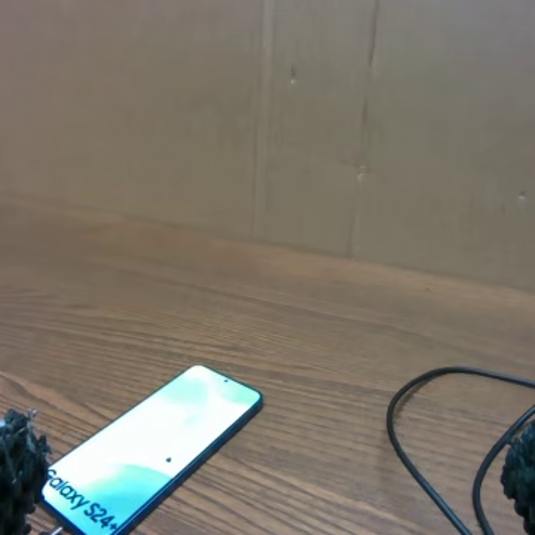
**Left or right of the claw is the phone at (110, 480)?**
left

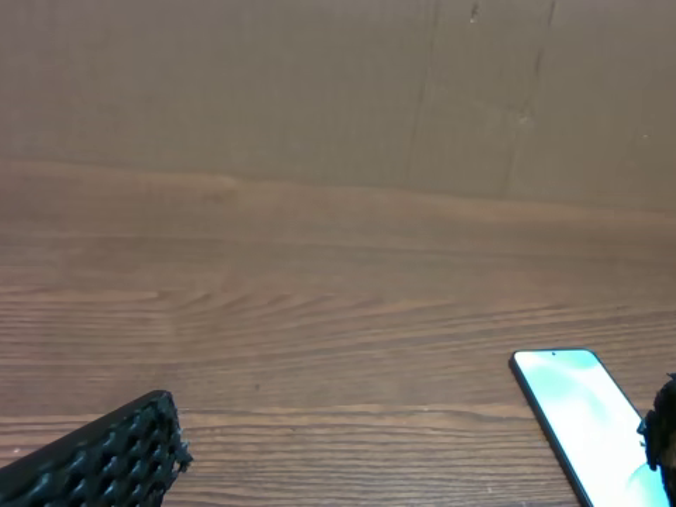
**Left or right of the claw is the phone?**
right

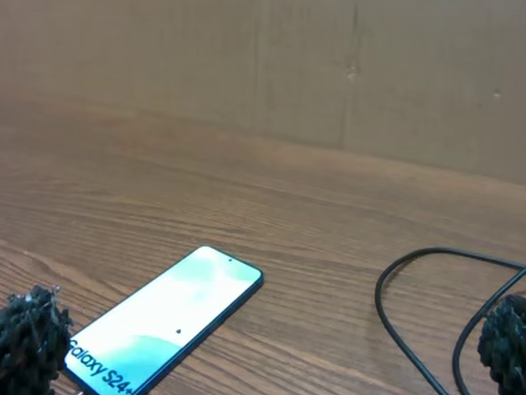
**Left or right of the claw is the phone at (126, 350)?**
left

